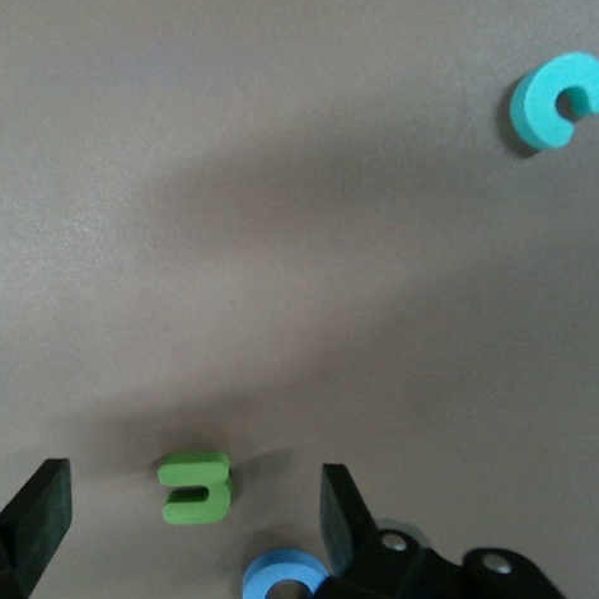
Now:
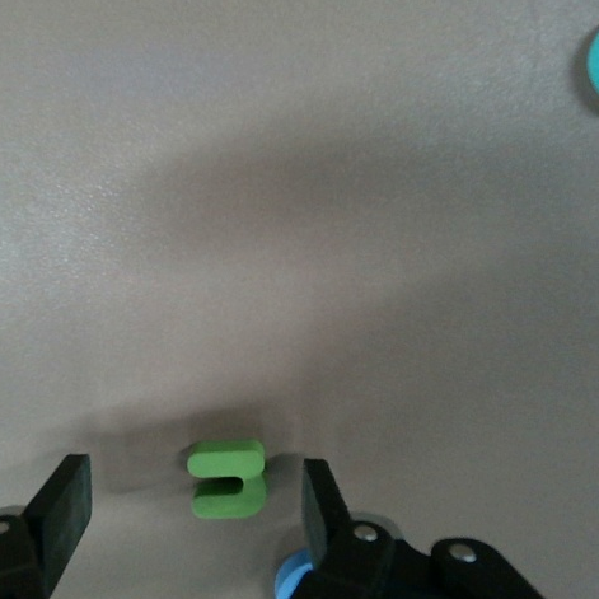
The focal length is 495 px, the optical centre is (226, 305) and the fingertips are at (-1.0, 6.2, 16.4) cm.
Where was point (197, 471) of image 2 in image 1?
[166, 480]
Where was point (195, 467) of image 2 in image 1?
[164, 477]
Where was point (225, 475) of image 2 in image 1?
[192, 484]
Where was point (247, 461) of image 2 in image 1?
[212, 471]
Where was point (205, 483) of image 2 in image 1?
[174, 491]
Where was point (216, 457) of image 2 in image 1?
[184, 468]
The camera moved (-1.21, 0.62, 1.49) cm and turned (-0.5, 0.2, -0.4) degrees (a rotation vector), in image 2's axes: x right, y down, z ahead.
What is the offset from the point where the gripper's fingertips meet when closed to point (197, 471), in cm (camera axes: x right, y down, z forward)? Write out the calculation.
Match in image 1: (166, 480)
Lens distortion: small
With the camera's turn undone = (166, 480) rotated by (0.5, -0.2, 0.4) degrees = (163, 475)
Disparity in x = 163 - 197 = -34 px
Pixels from centre = 163 - 226 = -63 px
Depth = (focal length * move right - pixels from centre * move ahead) / disparity = (495 * (-1.21) - (-63) * 1.49) / (-34) = (-598.95 - (-93.87)) / (-34) = -505.08 / (-34) = 14.9 cm
Right of the camera = (x - centre x) * depth / focal length = (197 - 226) * 14.9 / 495 = -0.9 cm
Down from the camera = (y - centre y) * depth / focal length = (471 - 305) * 14.9 / 495 = 5.0 cm
Offset = (right, down, depth) - fingertips = (-0.9, 5.0, 14.9) - (-1.0, 6.2, 16.4) = (0.1, -1.2, -1.5) cm
Is that point where the fingertips would close? maybe
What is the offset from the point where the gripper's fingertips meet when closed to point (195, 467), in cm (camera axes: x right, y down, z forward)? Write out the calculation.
Match in image 1: (164, 477)
Lens distortion: small
With the camera's turn undone = (164, 477) rotated by (0.5, -0.2, 0.4) degrees = (161, 472)
Disparity in x = 161 - 195 = -34 px
Pixels from centre = 161 - 226 = -65 px
Depth = (focal length * move right - pixels from centre * move ahead) / disparity = (495 * (-1.21) - (-65) * 1.49) / (-34) = (-598.95 - (-96.85)) / (-34) = -502.1 / (-34) = 14.8 cm
Right of the camera = (x - centre x) * depth / focal length = (195 - 226) * 14.8 / 495 = -0.9 cm
Down from the camera = (y - centre y) * depth / focal length = (467 - 305) * 14.8 / 495 = 4.8 cm
Offset = (right, down, depth) - fingertips = (-0.9, 4.8, 14.8) - (-1.0, 6.2, 16.4) = (0.1, -1.4, -1.6) cm
Is that point where the fingertips would close? maybe
